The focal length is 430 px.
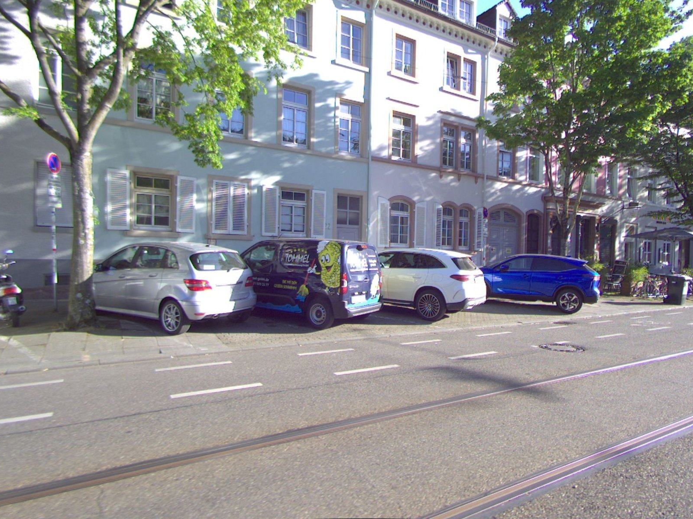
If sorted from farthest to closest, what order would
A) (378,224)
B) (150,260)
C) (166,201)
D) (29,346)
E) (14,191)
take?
(378,224)
(166,201)
(14,191)
(150,260)
(29,346)

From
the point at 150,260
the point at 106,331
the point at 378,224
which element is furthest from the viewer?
the point at 378,224

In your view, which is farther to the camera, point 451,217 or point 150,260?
point 451,217

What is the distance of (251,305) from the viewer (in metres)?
8.74

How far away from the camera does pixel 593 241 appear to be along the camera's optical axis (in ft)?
75.6

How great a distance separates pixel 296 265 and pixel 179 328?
2.55 metres

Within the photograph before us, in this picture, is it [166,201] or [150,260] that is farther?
[166,201]

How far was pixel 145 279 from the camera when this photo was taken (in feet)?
26.7

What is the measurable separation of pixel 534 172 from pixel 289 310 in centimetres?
1702

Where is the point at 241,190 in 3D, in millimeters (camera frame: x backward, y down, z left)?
(-13701, -2105, 3329)

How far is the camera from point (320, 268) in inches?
344

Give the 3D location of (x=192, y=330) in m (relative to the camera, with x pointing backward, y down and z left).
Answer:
(-8.12, 1.27, 2.87)

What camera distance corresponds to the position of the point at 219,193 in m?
13.4

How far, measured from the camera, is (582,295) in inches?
480

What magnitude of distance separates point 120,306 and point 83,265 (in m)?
1.12

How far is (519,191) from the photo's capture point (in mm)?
20193

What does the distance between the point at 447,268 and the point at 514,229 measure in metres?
11.9

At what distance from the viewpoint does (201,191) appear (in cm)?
1317

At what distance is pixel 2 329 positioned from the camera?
25.1ft

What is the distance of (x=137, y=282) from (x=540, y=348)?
733cm

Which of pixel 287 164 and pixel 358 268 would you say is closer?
pixel 358 268

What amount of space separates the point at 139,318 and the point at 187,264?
2.15m

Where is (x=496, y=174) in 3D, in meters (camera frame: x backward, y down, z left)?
(-19.61, -3.81, -6.98)
